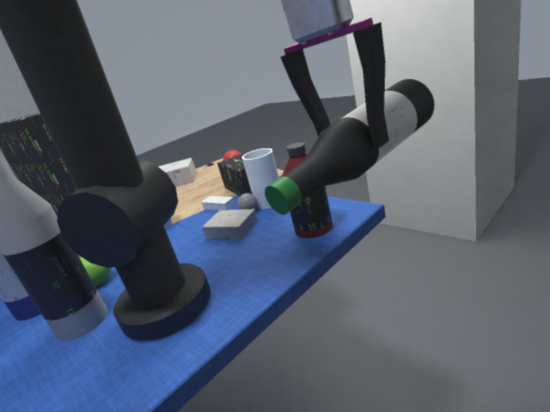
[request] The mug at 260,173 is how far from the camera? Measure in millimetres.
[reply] 737 mm
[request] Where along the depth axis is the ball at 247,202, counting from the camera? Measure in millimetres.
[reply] 743 mm
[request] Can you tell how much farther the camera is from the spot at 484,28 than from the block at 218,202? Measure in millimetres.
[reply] 530 mm
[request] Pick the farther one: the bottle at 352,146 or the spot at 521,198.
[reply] the spot at 521,198
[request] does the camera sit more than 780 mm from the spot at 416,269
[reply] yes
